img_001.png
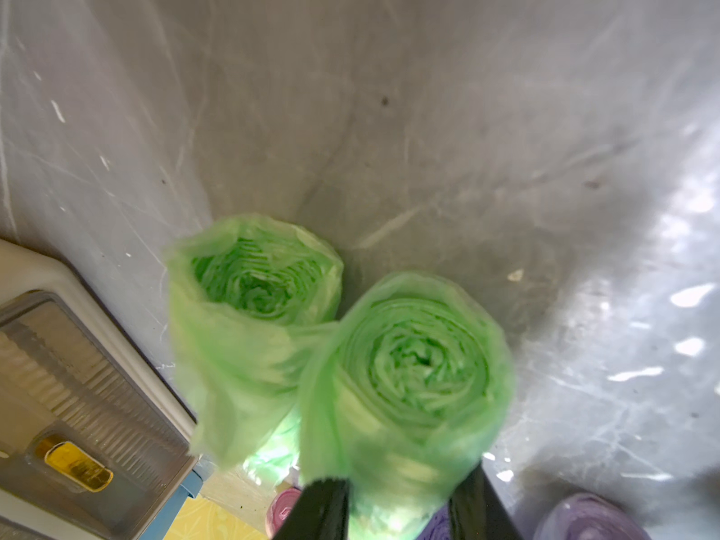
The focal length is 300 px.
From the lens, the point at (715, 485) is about 2.9 inches away.
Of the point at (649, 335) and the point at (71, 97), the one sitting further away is the point at (71, 97).
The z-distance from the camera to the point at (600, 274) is 2.3 inches.
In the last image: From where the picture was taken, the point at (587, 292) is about 2.4 inches away.
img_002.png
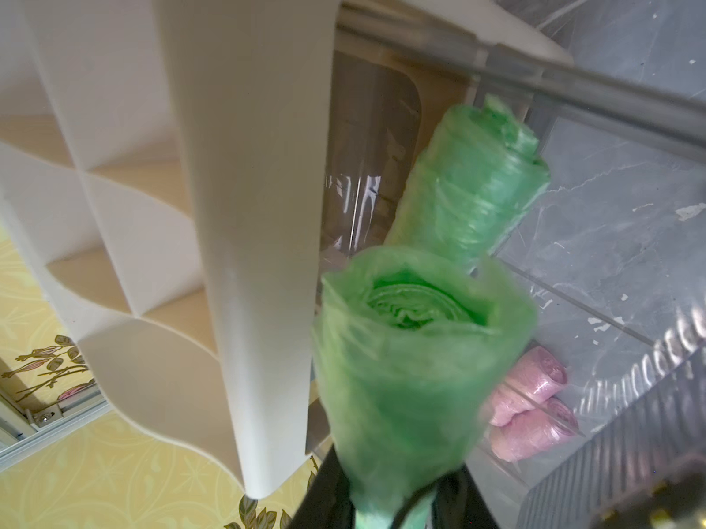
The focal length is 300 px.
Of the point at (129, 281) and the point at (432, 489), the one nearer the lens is the point at (432, 489).
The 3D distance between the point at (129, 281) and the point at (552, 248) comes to 11.3 inches.
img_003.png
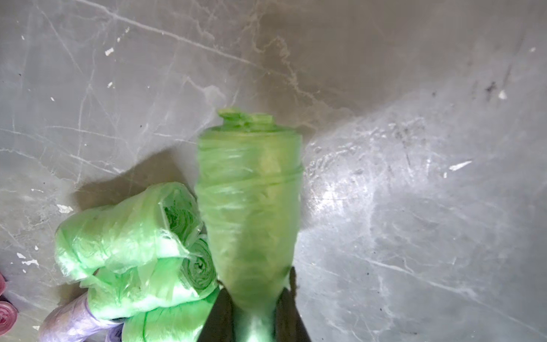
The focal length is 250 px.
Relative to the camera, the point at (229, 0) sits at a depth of 4.4 inches.
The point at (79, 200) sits 7.3 inches from the camera.
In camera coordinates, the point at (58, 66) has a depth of 5.5 inches.
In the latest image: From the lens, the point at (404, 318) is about 7.0 inches away.
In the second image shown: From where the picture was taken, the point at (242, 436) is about 4.7 inches away.
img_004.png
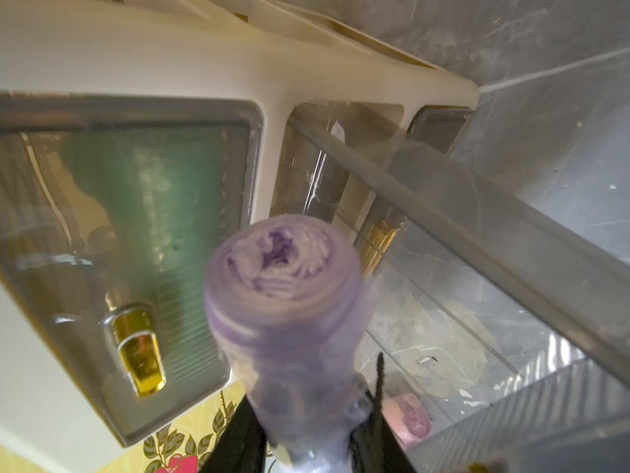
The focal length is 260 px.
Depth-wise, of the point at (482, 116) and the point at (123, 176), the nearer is the point at (123, 176).
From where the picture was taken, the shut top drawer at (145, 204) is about 2.9 inches away.
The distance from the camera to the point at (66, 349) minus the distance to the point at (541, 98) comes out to -2.9 inches.
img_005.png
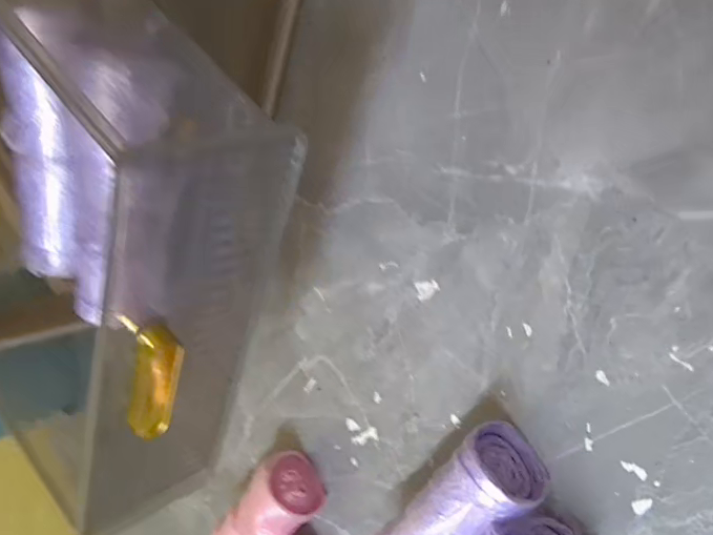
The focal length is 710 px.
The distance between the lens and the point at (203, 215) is 9.2 inches.
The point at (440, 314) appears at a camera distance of 12.6 inches.
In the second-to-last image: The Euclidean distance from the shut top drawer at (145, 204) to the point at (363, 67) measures 3.3 inches.
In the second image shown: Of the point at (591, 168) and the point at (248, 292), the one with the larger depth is the point at (591, 168).
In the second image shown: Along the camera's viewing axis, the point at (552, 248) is 9.7 inches out.
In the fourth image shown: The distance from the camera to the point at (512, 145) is 6.8 inches.
